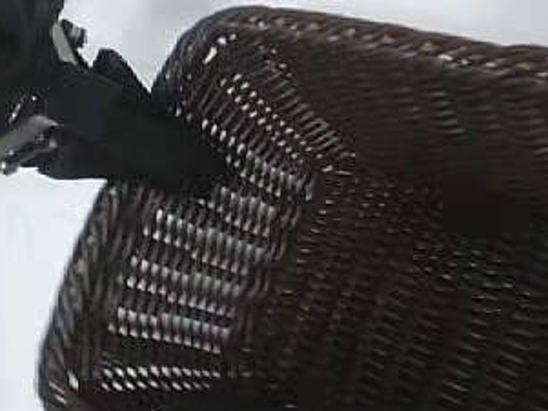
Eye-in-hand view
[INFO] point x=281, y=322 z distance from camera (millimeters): 447
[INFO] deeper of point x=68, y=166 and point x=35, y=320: point x=35, y=320
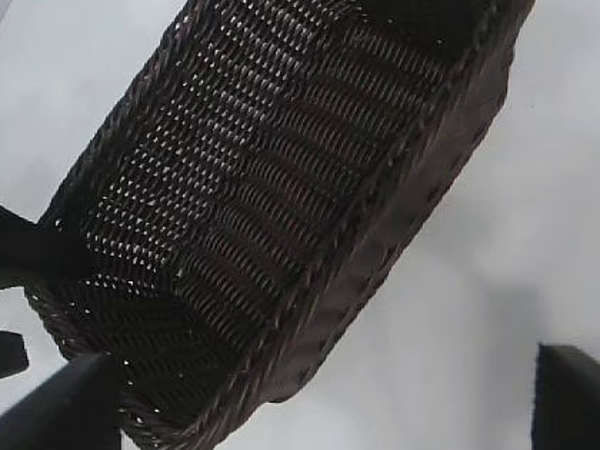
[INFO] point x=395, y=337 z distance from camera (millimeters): 394
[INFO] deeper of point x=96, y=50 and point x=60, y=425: point x=96, y=50
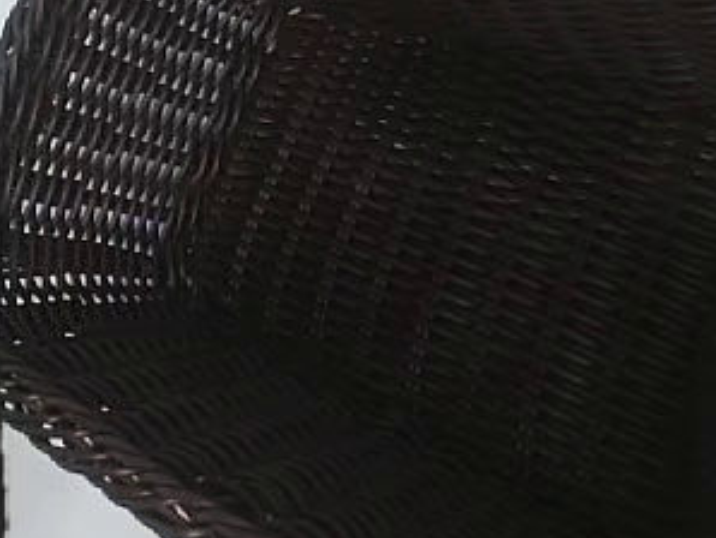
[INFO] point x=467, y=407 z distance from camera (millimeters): 385
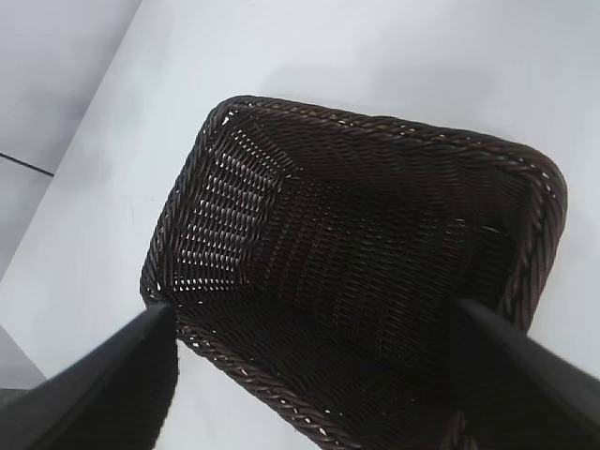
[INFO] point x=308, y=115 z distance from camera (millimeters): 350
